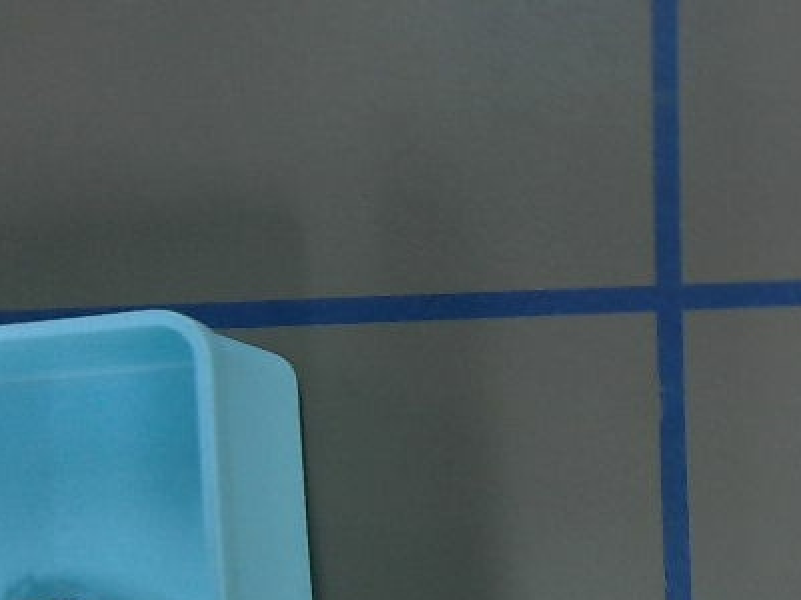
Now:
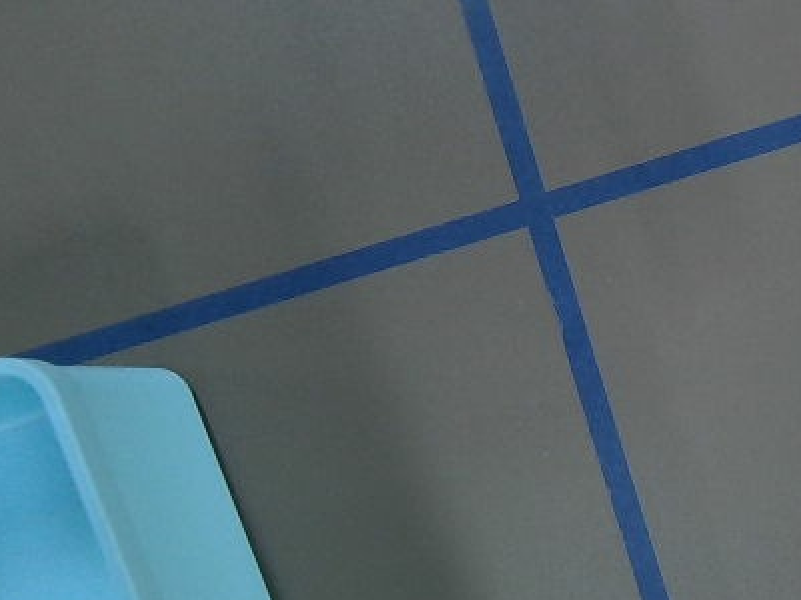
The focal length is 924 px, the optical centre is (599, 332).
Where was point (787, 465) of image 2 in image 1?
out of view
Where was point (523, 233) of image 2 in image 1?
[650, 316]
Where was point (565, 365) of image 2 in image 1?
[657, 453]
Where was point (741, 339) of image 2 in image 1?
out of view
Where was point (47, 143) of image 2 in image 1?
[235, 119]
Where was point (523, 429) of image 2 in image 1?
[600, 504]
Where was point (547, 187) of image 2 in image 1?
[685, 280]
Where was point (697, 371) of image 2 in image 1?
[782, 493]
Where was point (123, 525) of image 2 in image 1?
[229, 495]
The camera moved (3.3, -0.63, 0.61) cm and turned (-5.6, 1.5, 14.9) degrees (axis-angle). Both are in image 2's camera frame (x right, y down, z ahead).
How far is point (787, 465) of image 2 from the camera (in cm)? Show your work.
Same point in image 1: out of view, so can't triangulate
Depth ≈ 36.4 cm
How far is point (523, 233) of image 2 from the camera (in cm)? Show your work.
Same point in image 1: (650, 316)
Lens distortion: small
With the camera's turn undone = (650, 316) rotated by (5.6, -1.5, -14.9) degrees = (609, 217)
Disparity in x = 609 - 523 = 86 px
Pixels from centre = 609 - 599 = 10 px
Depth = (focal length · move right - pixels from centre · move ahead) / disparity = (924 · 3.3 - 10 · 0.61) / 86 = (3049.2 - 6.1) / 86 = 3043.1 / 86 = 35.4 cm
